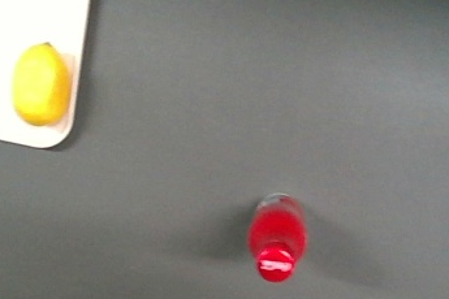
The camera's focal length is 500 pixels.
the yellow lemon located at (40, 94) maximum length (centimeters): 7.9
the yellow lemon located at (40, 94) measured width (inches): 2.1
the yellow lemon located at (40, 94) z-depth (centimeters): 49.4
